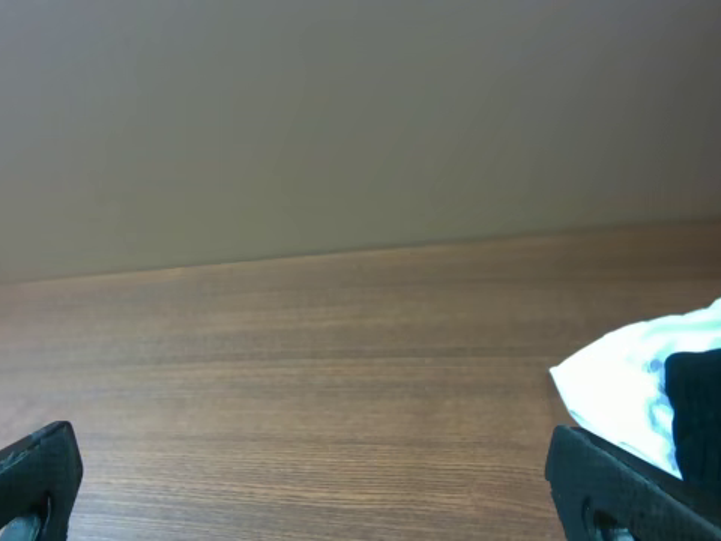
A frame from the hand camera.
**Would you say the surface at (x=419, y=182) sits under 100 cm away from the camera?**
yep

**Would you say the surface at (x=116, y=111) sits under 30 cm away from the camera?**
nope

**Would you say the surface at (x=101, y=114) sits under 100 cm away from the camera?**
yep

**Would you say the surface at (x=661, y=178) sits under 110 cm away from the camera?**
yep

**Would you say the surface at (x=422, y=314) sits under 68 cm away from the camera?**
yep

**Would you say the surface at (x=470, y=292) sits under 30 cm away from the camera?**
nope

